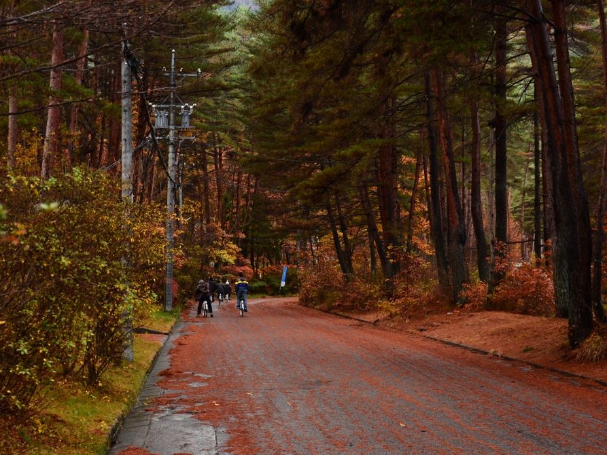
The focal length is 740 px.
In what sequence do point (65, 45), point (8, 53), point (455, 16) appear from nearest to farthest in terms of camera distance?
point (455, 16) → point (8, 53) → point (65, 45)

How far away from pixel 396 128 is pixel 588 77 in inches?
390

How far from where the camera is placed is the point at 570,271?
14672 millimetres

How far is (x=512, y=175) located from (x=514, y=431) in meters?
44.6

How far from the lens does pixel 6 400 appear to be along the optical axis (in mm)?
6618

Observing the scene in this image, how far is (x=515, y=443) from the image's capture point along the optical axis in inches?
290

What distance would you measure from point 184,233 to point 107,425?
2714 cm

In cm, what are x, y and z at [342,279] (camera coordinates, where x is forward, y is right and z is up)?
(3799, 203, -268)

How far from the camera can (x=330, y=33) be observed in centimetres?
1515

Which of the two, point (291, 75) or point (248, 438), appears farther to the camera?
point (291, 75)

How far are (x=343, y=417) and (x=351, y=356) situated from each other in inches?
267

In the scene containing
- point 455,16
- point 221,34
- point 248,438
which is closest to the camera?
point 248,438

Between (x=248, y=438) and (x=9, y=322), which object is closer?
(x=9, y=322)

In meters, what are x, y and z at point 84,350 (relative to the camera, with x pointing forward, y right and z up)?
(7.42, -2.21, -1.24)

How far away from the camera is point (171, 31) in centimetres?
772

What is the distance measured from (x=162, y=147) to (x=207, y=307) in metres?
12.6

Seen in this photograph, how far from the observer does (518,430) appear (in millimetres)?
7985

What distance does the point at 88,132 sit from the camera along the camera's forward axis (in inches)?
1237

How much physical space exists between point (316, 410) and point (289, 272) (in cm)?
5840

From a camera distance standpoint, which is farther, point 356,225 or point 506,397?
point 356,225

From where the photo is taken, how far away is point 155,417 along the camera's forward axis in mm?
9224

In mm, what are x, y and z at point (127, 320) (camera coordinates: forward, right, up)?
(11745, -2812, -1482)

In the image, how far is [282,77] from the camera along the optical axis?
18.2 metres
